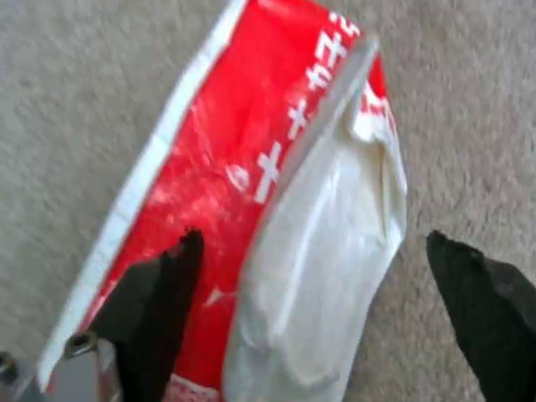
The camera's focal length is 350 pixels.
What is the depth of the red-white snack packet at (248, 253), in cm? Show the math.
Actual span ≈ 9.6 cm
Opposite edges: (120, 192), (366, 311)
Apparent span = √((366 - 120)² + (311 - 192)²) = 273 px
Depth = focal length × actual span / apparent span = 350 × 9.6 / 273 = 12.3 cm
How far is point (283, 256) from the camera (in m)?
0.113
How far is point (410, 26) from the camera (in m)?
0.180
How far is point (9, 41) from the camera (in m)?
0.142
